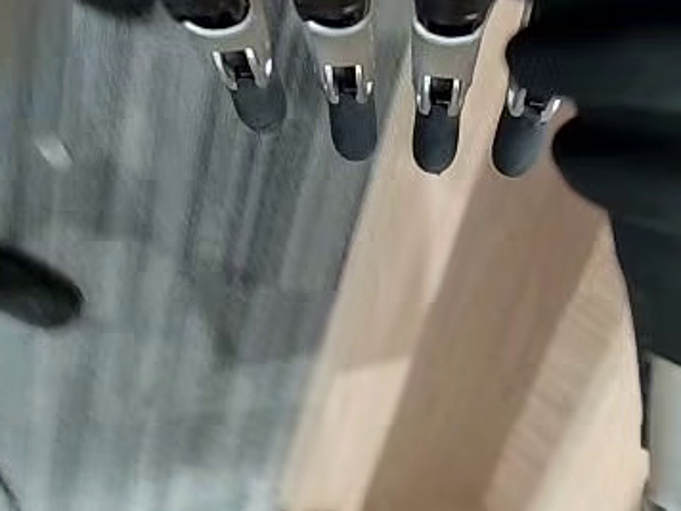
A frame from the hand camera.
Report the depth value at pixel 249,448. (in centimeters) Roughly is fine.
Around 79 centimeters.
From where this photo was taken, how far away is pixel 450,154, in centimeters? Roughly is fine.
Around 19 centimeters.
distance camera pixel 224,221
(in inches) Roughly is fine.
Around 27 inches.
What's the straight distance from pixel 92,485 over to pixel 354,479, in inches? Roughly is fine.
Around 13 inches.
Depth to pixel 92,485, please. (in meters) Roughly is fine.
Around 0.75 meters.
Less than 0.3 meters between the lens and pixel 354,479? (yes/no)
No.
